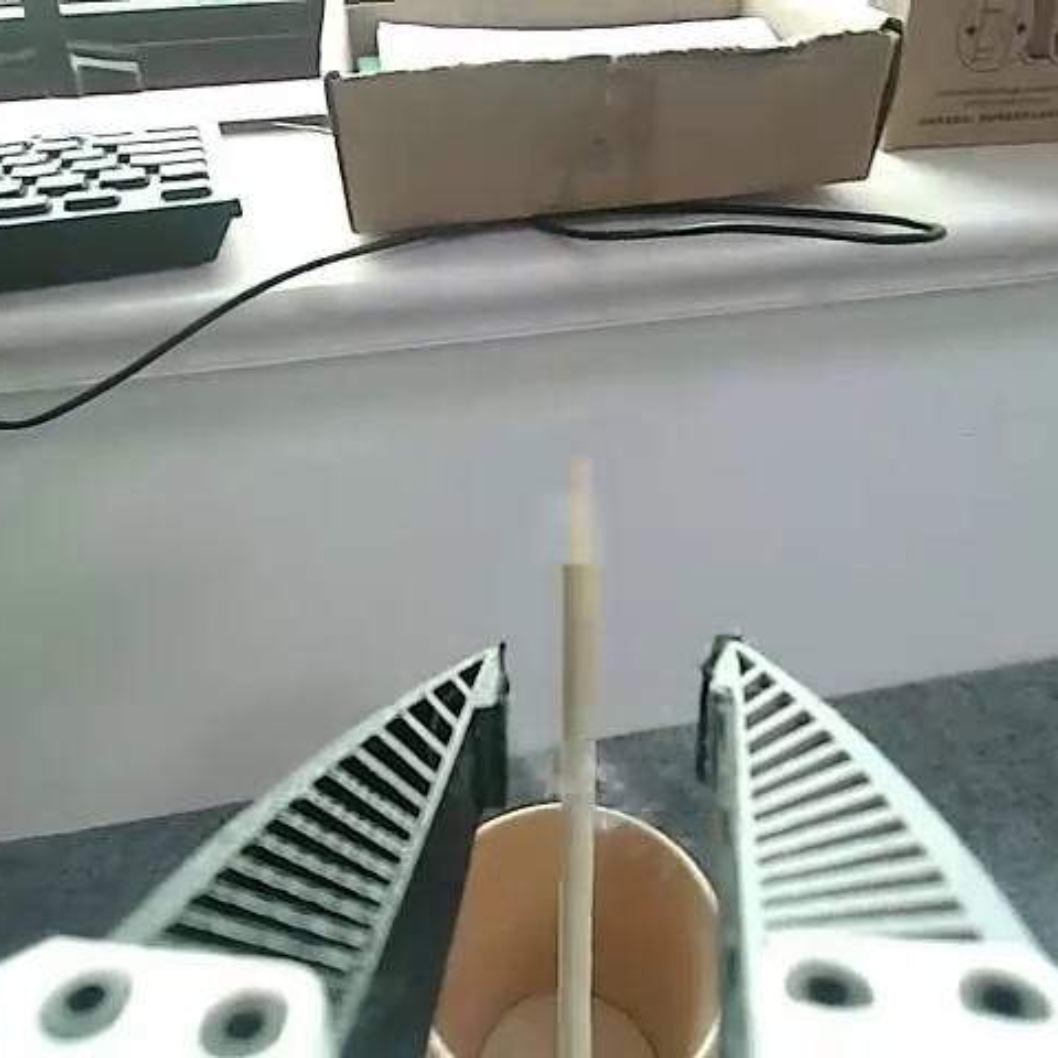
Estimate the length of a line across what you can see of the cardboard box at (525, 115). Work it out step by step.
Actual span ≈ 18.3 cm
Edges: (331, 115), (884, 115)
Span in the image = 884 - 331 = 553 px
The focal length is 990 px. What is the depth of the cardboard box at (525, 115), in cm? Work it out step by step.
Depth = focal length × actual span / span in the image = 990 × 18.3 / 553 = 32.8 cm
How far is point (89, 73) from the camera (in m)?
0.50
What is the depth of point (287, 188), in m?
0.37
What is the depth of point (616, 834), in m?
0.26
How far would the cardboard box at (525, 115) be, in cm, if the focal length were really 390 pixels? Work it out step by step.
Depth = focal length × actual span / span in the image = 390 × 18.3 / 553 = 12.9 cm
